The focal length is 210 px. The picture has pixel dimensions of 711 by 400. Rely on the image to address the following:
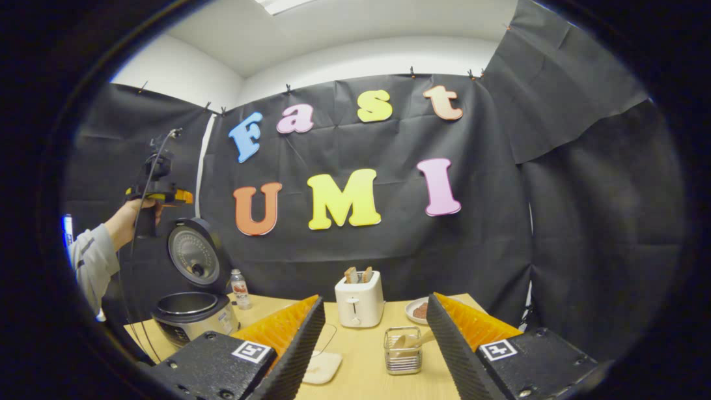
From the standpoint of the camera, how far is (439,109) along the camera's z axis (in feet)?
3.246

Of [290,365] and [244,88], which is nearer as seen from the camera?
[290,365]

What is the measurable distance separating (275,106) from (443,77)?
108.6cm

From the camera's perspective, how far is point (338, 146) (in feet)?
3.478

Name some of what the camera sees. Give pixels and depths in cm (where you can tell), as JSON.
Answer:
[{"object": "pale wooden table", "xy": [369, 388]}, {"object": "pale flat dish", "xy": [322, 368], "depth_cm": 30.8}, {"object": "plate", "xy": [409, 313], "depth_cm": 56.6}, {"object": "white toaster", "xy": [359, 299], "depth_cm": 52.8}, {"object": "small bottle", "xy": [238, 288], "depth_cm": 67.5}, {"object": "wire chopstick holder", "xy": [403, 352]}]

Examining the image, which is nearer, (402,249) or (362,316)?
(362,316)

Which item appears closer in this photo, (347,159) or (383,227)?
(383,227)

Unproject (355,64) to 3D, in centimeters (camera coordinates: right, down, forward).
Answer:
(-2.1, -109.3, 118.0)

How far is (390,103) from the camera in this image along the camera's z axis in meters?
1.059

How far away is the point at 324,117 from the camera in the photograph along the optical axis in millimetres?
1097

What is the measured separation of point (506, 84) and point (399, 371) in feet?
4.488

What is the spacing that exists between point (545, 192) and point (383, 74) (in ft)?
3.870

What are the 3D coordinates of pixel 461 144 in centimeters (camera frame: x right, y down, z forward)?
(51.8, -32.5, 90.7)

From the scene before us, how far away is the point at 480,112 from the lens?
92.0 centimetres

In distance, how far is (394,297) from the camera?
2.786 feet

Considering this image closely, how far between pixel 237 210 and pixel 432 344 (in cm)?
115.1

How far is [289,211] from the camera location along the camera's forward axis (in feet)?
3.361

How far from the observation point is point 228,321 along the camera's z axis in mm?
380
